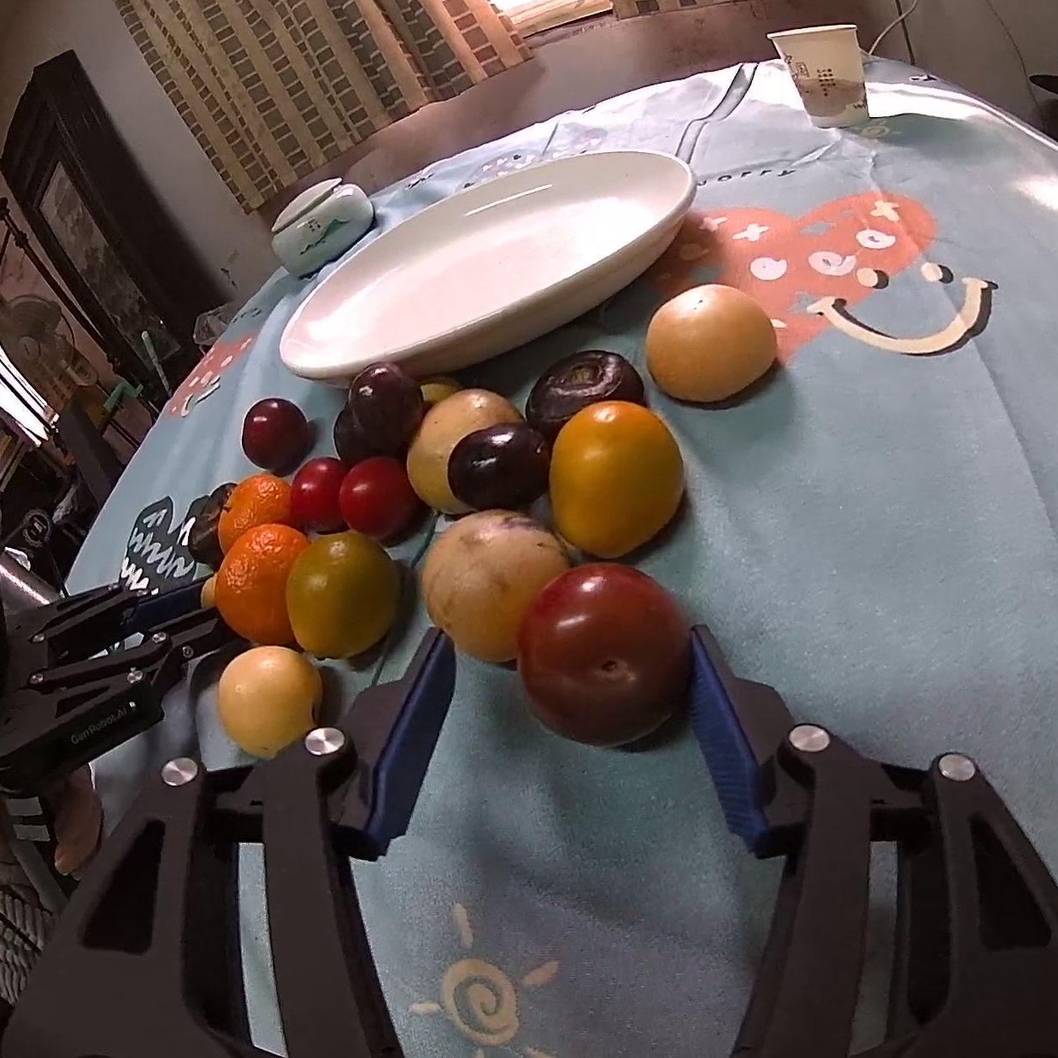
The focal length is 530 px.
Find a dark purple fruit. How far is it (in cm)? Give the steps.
Position in the image: (578, 380)
Endpoints: (524, 413), (634, 368)
Span in pixels = sqrt((634 - 524)^2 + (413 - 368)^2) = 119 px
Actual span ≈ 4.0 cm
Depth = focal length * actual span / span in pixels = 530 * 4.0 / 119 = 17.8 cm
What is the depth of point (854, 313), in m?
0.168
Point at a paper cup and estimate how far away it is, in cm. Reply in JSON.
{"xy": [820, 87], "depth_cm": 26.3}
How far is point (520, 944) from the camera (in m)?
0.092
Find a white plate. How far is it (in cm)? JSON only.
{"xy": [512, 257], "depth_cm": 29.9}
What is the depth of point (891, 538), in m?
0.117
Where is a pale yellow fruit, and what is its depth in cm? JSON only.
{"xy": [269, 693], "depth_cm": 13.5}
